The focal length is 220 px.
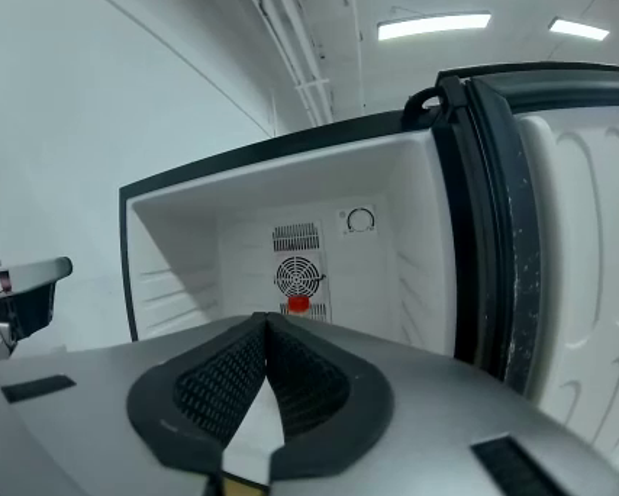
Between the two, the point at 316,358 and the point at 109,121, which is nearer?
the point at 316,358

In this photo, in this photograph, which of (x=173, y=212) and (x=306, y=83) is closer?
(x=173, y=212)

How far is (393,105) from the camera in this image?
3.740 meters

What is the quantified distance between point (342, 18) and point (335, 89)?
55.24 inches

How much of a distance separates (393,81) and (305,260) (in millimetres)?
4102

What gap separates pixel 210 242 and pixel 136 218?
0.586 feet

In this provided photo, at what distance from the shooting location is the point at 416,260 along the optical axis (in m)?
0.247

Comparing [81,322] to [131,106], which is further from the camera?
[131,106]

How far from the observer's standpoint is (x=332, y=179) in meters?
0.252

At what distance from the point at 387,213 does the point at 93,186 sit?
0.818 metres

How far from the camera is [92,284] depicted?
476 millimetres

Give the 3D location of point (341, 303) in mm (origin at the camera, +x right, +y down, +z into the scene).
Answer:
(59, 102, 409)

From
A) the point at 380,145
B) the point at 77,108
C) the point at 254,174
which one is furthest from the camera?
the point at 77,108

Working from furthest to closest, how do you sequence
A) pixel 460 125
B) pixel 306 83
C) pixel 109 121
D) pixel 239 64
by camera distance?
pixel 306 83 → pixel 239 64 → pixel 109 121 → pixel 460 125

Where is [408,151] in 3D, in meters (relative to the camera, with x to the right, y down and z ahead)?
(0.090, -0.081, 0.179)

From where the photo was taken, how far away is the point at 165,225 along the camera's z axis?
1.008 ft

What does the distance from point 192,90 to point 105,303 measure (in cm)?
113.3

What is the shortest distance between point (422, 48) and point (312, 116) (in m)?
1.981

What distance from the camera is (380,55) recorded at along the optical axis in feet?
8.003

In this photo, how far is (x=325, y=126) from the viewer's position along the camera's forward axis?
0.177 metres

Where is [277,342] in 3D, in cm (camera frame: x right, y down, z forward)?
(-1.4, 4.6, 10.4)

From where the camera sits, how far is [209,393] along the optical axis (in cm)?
7.1

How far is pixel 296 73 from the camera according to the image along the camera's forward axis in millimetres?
1839
